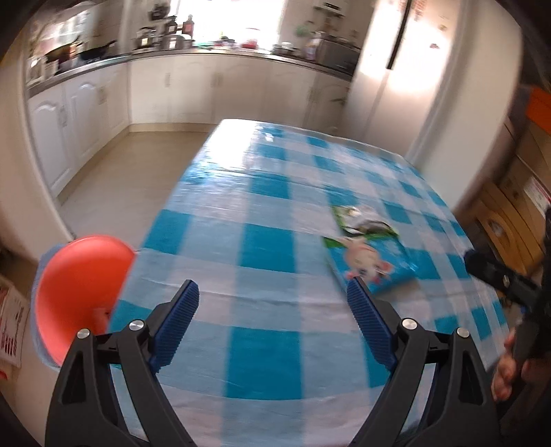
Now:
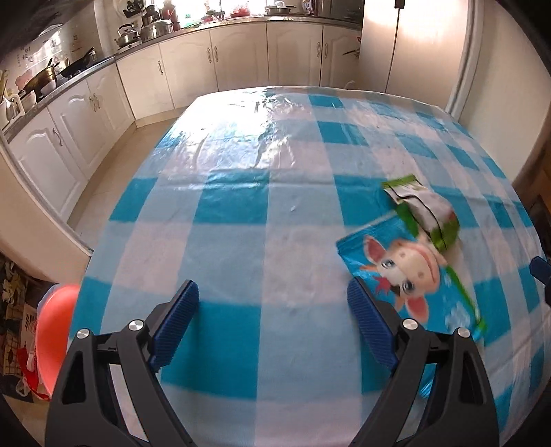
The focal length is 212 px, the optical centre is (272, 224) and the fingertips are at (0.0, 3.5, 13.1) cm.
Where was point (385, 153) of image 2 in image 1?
[353, 180]
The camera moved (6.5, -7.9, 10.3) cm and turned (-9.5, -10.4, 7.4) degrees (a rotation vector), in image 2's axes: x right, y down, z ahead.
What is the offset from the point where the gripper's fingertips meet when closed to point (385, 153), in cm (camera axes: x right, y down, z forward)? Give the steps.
Match in image 1: (353, 180)
Lens distortion: too large to triangulate
Depth ≈ 20.8 cm
Right of the camera ≈ 12.9 cm
Down from the camera ≈ -8.1 cm
Offset = (right, down, depth) − fingertips = (12.9, -8.1, 20.8) − (0.0, 3.5, 13.1) = (12.9, -11.6, 7.7) cm
Would the fingertips close on that exact spot? no
